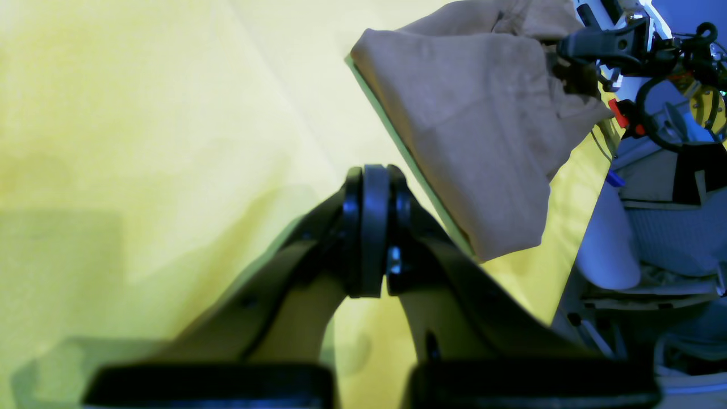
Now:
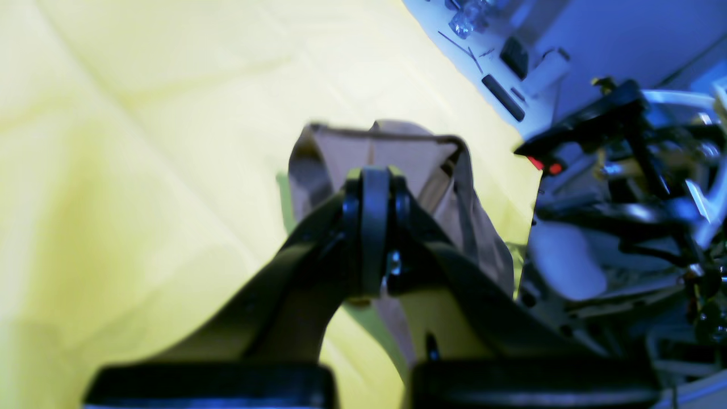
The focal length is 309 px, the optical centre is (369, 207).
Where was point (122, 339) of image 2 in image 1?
[99, 140]
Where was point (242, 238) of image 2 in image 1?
[277, 74]
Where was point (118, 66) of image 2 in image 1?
out of view
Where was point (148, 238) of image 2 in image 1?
[154, 29]
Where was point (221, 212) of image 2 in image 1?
[254, 33]
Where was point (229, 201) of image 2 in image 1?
[267, 25]
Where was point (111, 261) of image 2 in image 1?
[99, 40]
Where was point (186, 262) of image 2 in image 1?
[200, 76]
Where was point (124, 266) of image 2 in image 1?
[116, 52]
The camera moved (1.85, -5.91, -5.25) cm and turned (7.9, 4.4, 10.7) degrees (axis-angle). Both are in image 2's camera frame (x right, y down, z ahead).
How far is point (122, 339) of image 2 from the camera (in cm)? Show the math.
In image 1: (99, 140)
Lens distortion: small
Without the rotation = (99, 140) rotated by (-7.9, -4.4, -10.7) degrees = (53, 237)
Disparity in y = 237 − 339 = -102 px
Pixels from centre = 237 − 207 = 30 px
Depth = (focal length × move down − pixels from centre × move ahead) / disparity = (309 × (-5.91) − 30 × (-5.25)) / (-102) = (-1826.19 − (-157.5)) / (-102) = -1668.69 / (-102) = 16.4 cm
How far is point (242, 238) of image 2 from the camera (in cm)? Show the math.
In image 1: (277, 74)
Lens distortion: small
Without the rotation = (277, 74) rotated by (-7.9, -4.4, -10.7) degrees = (236, 140)
Disparity in y = 140 − 238 = -98 px
Pixels from centre = 140 − 207 = -67 px
Depth = (focal length × move down − pixels from centre × move ahead) / disparity = (309 × (-5.91) − (-67) × (-5.25)) / (-98) = (-1826.19 − 351.75) / (-98) = -2177.94 / (-98) = 22.2 cm
